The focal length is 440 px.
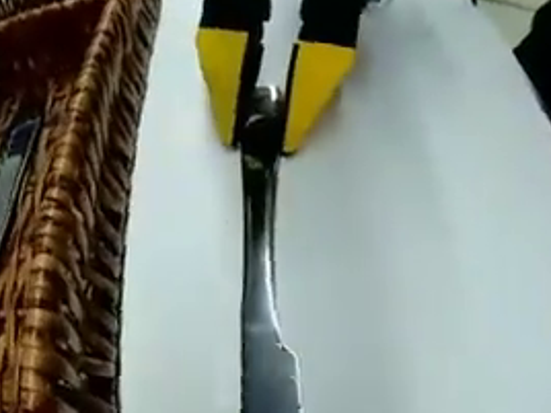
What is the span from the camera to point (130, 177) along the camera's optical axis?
0.171 meters

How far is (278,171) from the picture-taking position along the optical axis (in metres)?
0.174

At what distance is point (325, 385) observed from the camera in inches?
4.96

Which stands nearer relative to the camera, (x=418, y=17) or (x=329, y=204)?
(x=329, y=204)

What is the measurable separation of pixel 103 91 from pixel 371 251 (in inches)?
4.45

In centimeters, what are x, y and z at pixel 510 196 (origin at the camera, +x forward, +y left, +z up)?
(17.2, -10.3, 1.0)

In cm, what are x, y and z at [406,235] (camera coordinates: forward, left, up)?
(15.8, -4.9, -0.9)

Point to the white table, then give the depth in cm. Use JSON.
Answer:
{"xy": [463, 311], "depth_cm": 14.1}

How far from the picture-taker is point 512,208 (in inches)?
6.63

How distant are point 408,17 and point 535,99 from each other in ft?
0.304

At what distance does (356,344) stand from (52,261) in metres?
0.096

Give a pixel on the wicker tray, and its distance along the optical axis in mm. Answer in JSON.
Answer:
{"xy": [83, 229], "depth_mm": 116}

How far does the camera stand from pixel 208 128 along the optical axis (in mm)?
188

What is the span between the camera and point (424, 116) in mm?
197

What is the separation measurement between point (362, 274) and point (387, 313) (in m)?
0.016

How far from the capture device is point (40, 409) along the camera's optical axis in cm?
7.5

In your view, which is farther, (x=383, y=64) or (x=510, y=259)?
(x=383, y=64)

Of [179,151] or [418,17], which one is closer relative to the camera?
[179,151]

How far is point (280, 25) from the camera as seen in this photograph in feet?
0.782
